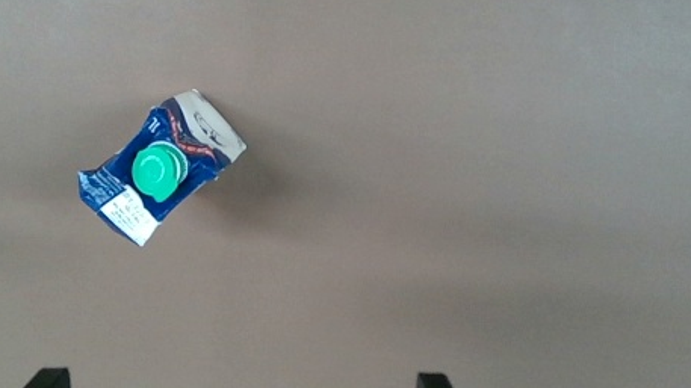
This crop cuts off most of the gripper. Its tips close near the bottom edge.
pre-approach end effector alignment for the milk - Left by 2.5 inches, up by 1.2 inches.
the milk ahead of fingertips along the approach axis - 7.9 inches.
